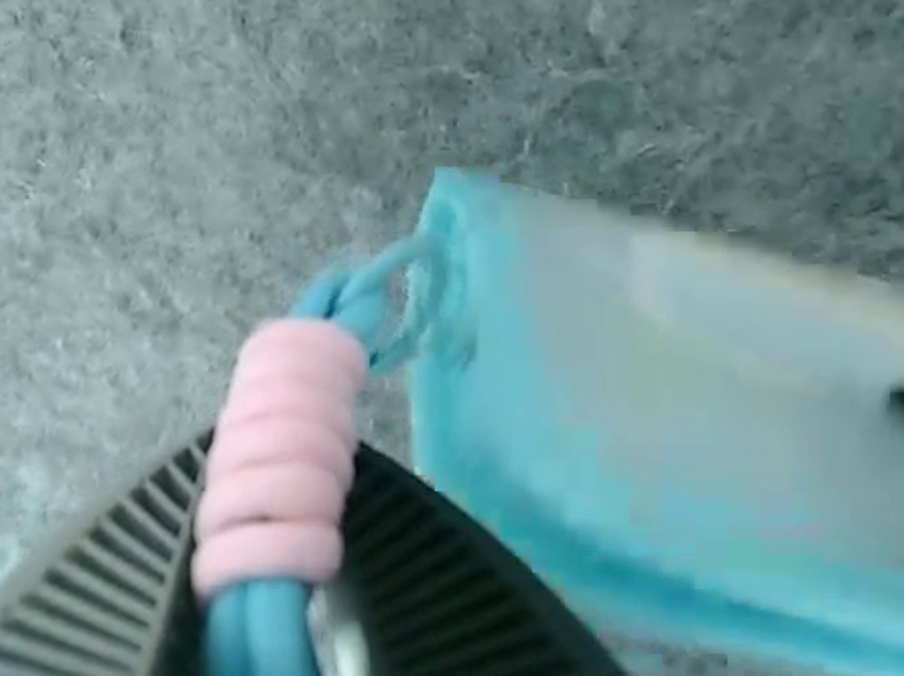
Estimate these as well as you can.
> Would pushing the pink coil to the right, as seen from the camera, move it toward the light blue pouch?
Yes.
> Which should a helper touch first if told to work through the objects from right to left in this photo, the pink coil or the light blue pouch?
The light blue pouch.
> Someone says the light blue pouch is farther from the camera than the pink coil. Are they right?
Yes.
